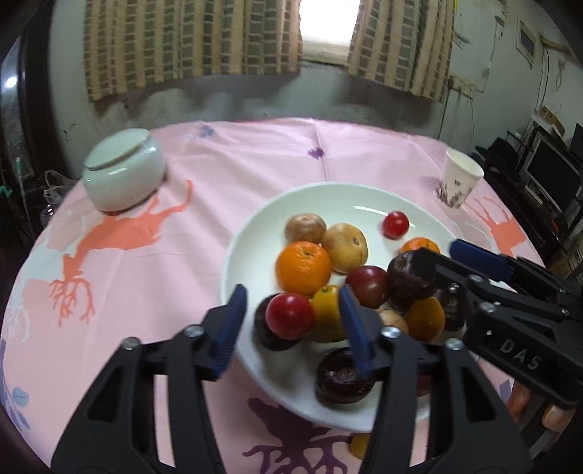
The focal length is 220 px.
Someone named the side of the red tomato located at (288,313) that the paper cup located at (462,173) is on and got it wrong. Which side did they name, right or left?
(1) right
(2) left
(2)
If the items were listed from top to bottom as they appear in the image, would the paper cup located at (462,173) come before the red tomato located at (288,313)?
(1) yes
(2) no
(1)
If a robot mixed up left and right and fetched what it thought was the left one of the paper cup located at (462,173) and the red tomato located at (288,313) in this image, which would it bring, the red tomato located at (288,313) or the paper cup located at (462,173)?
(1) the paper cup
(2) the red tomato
(1)
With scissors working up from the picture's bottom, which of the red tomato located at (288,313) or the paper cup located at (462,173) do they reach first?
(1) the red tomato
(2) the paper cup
(1)
